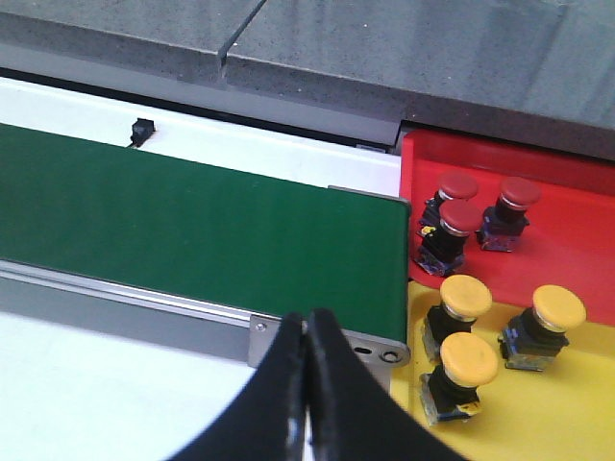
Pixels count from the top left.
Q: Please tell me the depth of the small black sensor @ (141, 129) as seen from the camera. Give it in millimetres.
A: 571
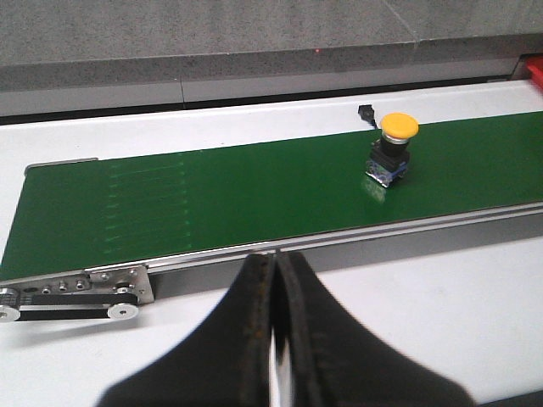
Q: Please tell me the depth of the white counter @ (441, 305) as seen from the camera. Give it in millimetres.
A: 437
